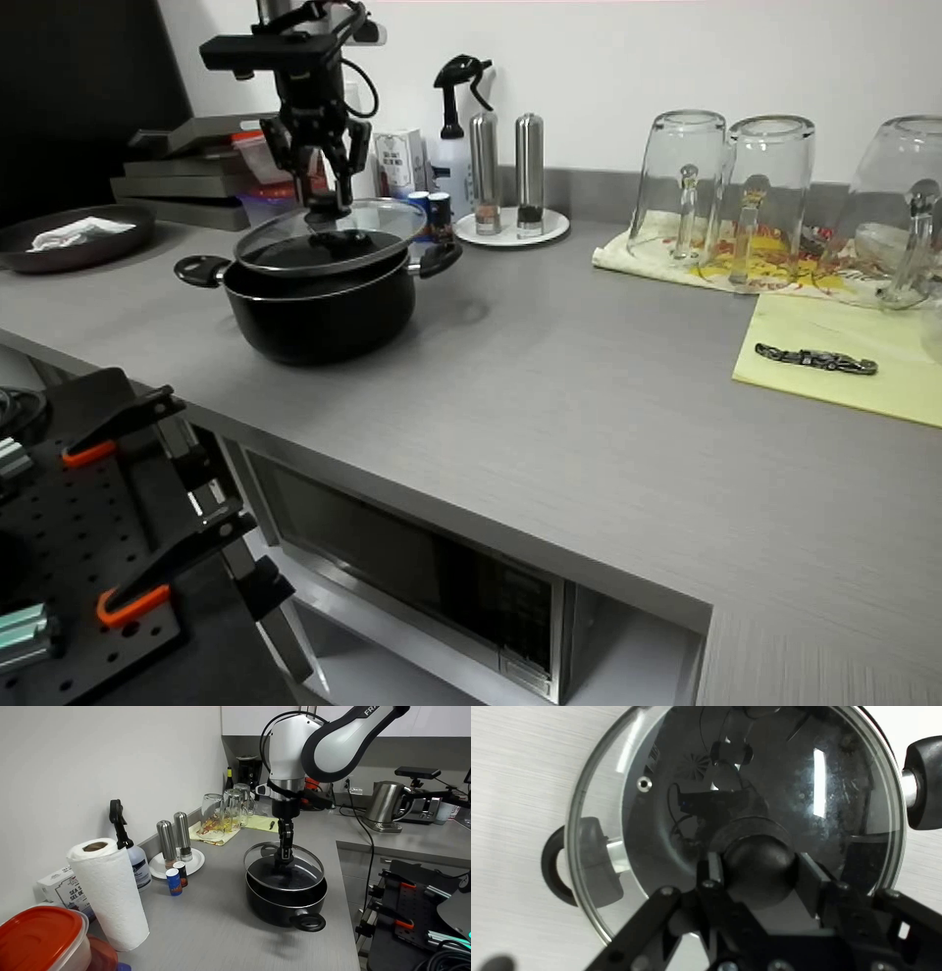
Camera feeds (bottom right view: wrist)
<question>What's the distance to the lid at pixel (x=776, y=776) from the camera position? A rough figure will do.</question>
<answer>Looks like 0.20 m.</answer>
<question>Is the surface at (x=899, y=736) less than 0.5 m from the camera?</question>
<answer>Yes.</answer>
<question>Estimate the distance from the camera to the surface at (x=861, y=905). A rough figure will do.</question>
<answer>It's about 0.11 m away.</answer>
